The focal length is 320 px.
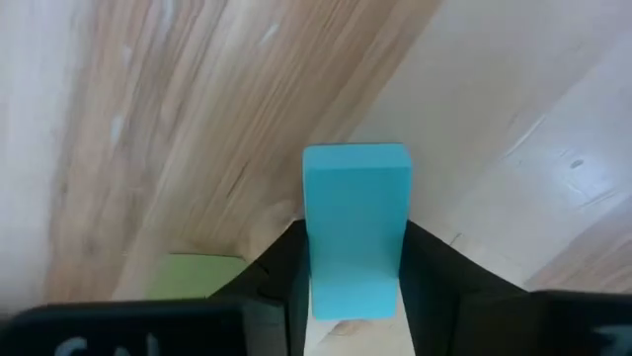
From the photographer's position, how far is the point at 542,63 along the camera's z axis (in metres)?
0.081

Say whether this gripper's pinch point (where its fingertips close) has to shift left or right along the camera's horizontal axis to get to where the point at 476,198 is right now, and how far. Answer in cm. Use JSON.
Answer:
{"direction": "right", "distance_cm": 4.0}

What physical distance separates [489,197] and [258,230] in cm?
7.6

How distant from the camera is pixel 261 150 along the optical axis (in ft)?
0.307

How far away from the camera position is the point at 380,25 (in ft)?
0.252

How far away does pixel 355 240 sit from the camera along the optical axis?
0.308 feet

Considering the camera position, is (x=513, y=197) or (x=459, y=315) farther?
(x=513, y=197)

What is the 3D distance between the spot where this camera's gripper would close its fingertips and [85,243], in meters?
0.093

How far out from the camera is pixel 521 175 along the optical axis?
0.097 metres

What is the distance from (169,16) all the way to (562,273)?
0.151 metres

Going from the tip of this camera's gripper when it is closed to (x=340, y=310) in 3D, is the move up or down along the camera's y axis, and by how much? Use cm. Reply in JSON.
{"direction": "down", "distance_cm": 2.4}

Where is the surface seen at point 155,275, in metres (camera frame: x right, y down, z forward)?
(-0.061, 0.035, 0.119)

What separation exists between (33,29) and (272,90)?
6.0 centimetres

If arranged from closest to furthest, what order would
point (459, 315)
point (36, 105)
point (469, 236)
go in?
point (459, 315) < point (36, 105) < point (469, 236)

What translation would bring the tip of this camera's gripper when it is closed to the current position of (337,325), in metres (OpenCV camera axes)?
(-0.003, 0.041, 0.024)

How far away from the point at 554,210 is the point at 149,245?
137mm

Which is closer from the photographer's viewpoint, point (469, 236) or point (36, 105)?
point (36, 105)

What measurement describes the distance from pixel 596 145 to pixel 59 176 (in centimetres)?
16.2

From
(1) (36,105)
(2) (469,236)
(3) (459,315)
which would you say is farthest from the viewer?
(2) (469,236)

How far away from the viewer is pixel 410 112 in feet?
0.287

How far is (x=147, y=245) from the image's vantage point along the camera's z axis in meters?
0.112

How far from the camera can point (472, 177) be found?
3.83 inches

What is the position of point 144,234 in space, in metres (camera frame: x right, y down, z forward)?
(-0.060, 0.018, 0.110)

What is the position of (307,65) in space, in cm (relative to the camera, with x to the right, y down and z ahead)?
(-0.3, -3.0, 8.2)

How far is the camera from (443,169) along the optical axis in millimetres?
96

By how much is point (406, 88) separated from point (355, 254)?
0.163 ft
